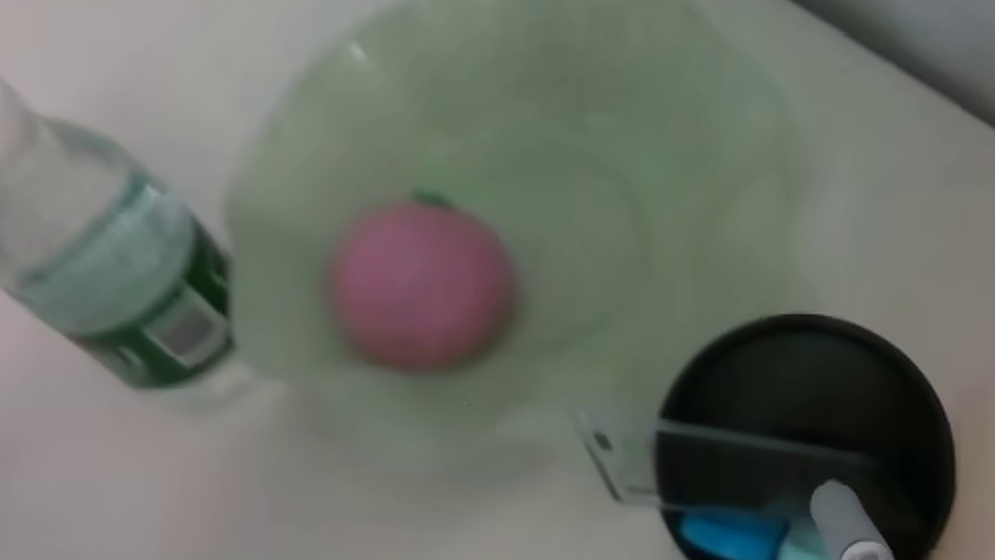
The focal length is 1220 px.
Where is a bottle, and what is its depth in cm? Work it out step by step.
Position in the image: (103, 252)
Edges: (34, 314), (146, 174)
Span in pixels = sqrt((146 - 34)^2 + (314 - 174)^2) = 179 px
Real span: about 5.7 cm
Depth = focal length * real span / span in pixels = 1220 * 5.7 / 179 = 38.8 cm
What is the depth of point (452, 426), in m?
0.463
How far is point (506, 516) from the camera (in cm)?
44.1
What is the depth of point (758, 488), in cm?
34.1
